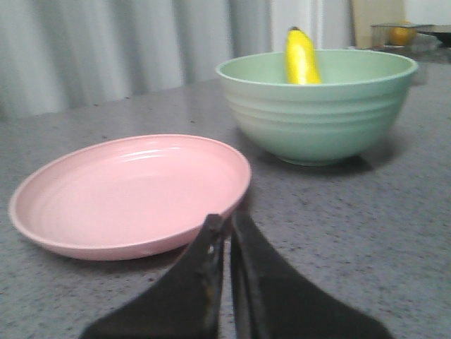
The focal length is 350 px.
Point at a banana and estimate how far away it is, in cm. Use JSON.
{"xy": [303, 72], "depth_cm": 41.4}
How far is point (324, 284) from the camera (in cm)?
21.9
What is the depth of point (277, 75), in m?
0.45
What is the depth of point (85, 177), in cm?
35.0
